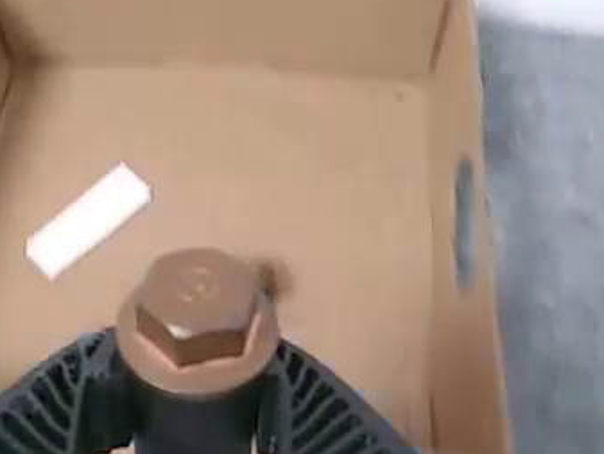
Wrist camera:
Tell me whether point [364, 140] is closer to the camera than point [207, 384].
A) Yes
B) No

B

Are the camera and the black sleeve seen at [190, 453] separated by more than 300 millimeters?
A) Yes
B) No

B

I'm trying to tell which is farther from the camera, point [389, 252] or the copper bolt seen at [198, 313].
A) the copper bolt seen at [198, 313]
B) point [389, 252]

B

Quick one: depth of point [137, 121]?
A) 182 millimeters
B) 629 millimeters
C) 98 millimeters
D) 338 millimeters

D

